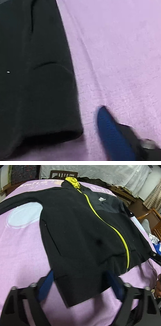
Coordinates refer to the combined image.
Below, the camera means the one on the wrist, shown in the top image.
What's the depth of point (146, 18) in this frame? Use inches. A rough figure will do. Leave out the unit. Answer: 7
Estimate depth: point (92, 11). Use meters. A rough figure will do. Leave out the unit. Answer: 0.20
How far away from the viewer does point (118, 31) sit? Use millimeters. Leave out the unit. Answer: 180
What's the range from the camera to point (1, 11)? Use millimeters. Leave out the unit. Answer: 195
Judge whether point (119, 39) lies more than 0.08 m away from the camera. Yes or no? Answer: Yes.
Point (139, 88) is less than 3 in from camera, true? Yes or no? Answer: No.
